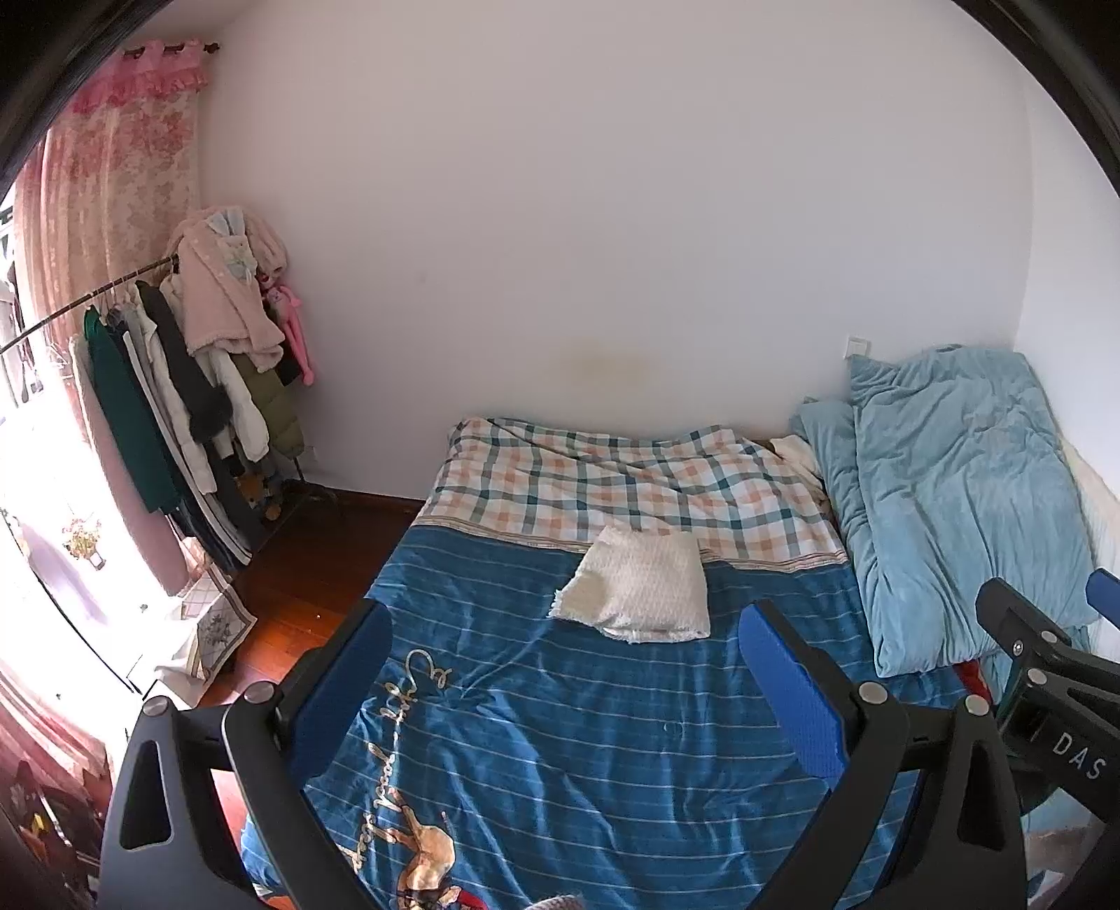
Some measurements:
[request] Tell me how wide the fluffy white garment at pixel [639, 586] is. In inches, please. Number only.
[reply] 11.5
[request] What depth does the camera see the plaid blanket at? In inches, please. Number only.
[reply] 47.2
[request] Distance from the plaid blanket at pixel [515, 481] to the fluffy white garment at pixel [639, 586]? In inches, please. Number only.
[reply] 19.2
